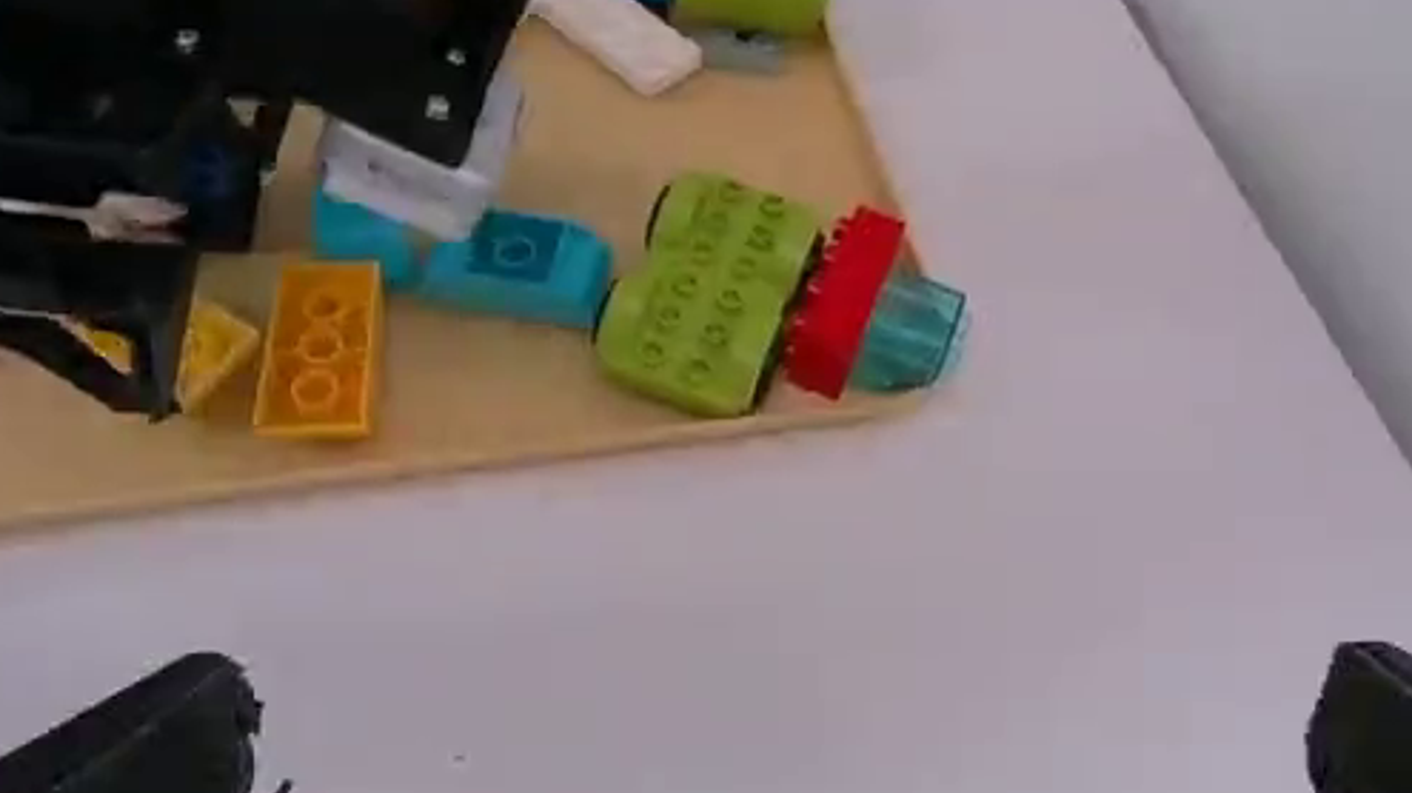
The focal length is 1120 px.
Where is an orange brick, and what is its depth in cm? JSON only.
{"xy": [318, 352], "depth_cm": 35.8}
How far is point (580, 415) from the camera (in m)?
0.377
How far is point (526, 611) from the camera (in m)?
0.336
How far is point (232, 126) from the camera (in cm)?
35.4
